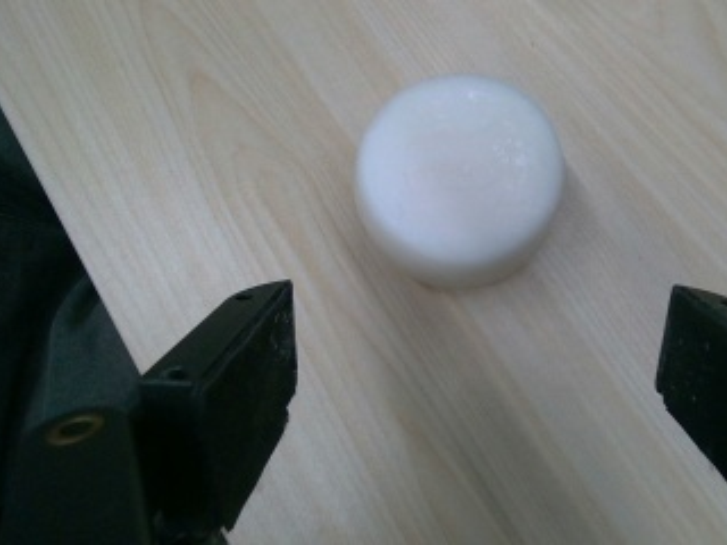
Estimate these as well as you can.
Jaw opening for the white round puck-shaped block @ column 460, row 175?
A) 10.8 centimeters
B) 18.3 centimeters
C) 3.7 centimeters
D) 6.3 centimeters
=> D
